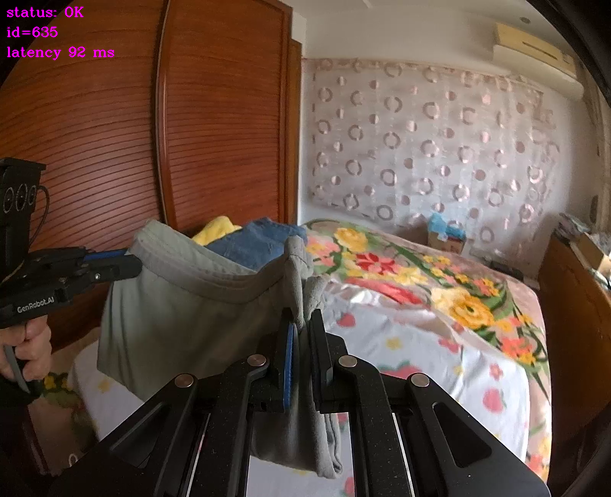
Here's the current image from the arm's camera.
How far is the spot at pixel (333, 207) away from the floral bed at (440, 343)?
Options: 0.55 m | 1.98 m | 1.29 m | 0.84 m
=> 1.98 m
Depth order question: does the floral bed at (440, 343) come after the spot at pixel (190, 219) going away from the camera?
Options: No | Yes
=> No
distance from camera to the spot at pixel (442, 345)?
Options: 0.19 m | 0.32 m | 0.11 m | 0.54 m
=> 0.32 m
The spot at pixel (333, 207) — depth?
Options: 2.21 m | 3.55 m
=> 2.21 m
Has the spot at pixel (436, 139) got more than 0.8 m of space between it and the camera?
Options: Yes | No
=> Yes
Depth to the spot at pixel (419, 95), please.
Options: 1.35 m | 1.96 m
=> 1.35 m
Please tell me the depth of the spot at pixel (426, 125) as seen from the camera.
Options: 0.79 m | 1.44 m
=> 1.44 m
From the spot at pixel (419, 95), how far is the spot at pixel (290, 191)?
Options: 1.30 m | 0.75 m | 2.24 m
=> 1.30 m
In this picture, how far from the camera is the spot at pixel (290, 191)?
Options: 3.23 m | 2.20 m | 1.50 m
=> 1.50 m
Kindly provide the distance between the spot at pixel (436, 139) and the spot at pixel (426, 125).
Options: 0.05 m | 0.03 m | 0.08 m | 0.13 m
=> 0.13 m
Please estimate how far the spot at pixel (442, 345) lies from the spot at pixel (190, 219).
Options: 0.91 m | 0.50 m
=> 0.91 m
